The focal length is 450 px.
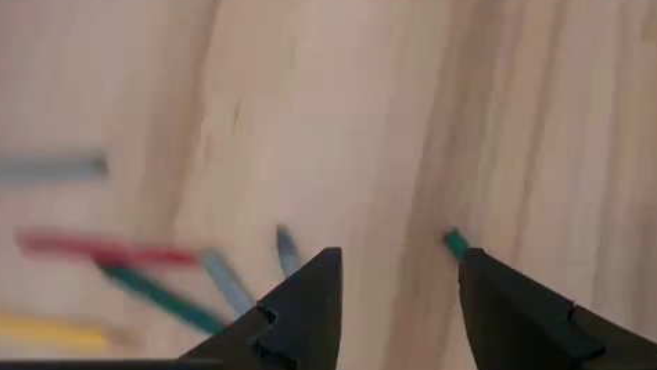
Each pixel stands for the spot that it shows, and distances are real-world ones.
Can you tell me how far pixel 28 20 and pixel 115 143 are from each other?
0.082 metres

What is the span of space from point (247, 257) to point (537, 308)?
6.33 inches

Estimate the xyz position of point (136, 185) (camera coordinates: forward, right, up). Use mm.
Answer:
(225, -93, 0)

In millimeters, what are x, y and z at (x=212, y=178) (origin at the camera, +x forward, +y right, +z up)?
(220, -55, 3)

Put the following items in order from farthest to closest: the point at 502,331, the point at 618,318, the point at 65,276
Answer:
the point at 65,276 → the point at 618,318 → the point at 502,331

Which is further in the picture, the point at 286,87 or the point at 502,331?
the point at 286,87

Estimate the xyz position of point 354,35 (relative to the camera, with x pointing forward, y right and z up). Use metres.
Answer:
(0.218, 0.013, 0.072)

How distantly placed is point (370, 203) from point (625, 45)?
14.1 centimetres

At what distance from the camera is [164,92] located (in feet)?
0.748

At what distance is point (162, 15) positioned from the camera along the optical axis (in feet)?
0.761

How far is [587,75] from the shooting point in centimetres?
20.1

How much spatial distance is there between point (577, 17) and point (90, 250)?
0.846 feet

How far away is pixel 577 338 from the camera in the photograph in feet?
0.199

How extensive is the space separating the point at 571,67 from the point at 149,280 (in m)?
0.223

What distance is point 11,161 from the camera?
234mm

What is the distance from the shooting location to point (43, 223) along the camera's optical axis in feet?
0.753

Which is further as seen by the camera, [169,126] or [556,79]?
[169,126]

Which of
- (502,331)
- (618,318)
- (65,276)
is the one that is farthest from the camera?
(65,276)

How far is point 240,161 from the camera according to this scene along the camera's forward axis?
0.720 ft

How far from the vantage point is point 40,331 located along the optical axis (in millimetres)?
222

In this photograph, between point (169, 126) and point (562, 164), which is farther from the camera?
point (169, 126)

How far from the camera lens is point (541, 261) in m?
0.196

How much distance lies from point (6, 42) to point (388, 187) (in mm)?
209
